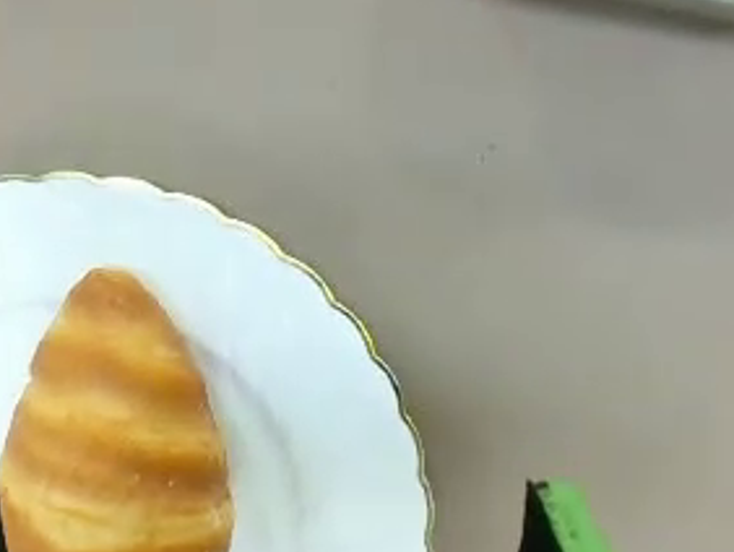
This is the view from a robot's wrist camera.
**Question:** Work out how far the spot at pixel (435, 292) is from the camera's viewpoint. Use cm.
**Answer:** ~28.6 centimeters

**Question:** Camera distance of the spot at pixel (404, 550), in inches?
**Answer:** ~10.8 inches

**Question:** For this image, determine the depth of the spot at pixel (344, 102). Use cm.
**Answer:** ~28.1 centimeters

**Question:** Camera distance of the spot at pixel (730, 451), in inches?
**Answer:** ~11.6 inches

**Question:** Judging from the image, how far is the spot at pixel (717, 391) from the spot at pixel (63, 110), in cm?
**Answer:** ~22.7 centimeters

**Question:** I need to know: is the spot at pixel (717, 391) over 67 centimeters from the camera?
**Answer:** no

